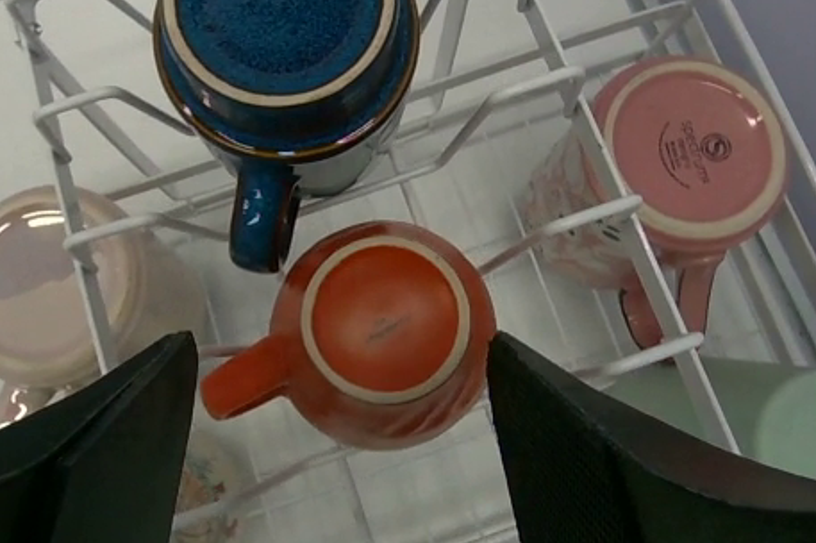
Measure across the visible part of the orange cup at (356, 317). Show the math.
True span ≈ 5.5 cm
Edge pixels: (333, 436), (375, 222)
Span in pixels = sqrt((375 - 333)^2 + (436 - 222)^2) = 218 px
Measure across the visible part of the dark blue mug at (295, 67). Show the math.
True span ≈ 6.0 cm
Edge pixels: (180, 114), (419, 19)
Span in pixels = sqrt((419 - 180)^2 + (114 - 19)^2) = 257 px
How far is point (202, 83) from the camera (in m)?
0.146
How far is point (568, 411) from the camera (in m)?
0.094
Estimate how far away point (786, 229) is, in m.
0.450
